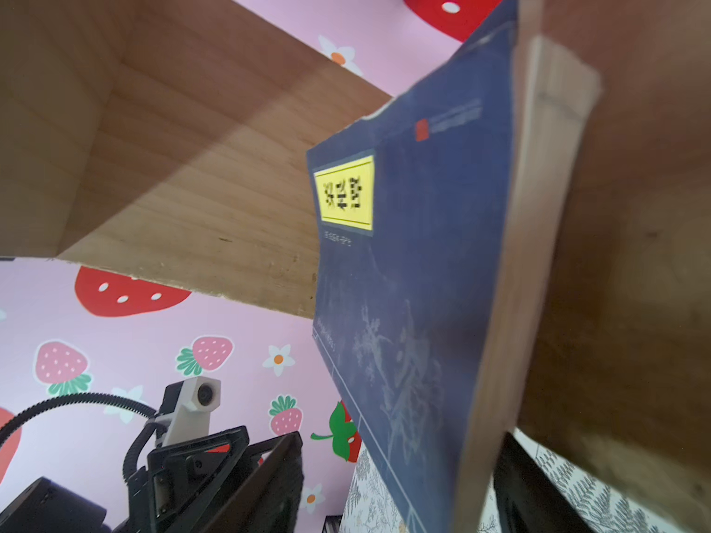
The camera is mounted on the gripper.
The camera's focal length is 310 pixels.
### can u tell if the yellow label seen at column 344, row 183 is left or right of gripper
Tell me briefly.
Looks like left.

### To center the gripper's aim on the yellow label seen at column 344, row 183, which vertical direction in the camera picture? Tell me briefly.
Shift up, then it points at the yellow label seen at column 344, row 183.

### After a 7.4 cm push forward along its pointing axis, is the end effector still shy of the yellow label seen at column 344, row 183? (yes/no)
yes

